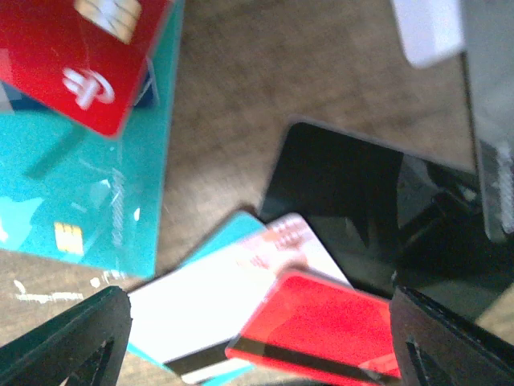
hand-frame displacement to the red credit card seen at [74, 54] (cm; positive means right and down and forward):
(-4, -7, 0)
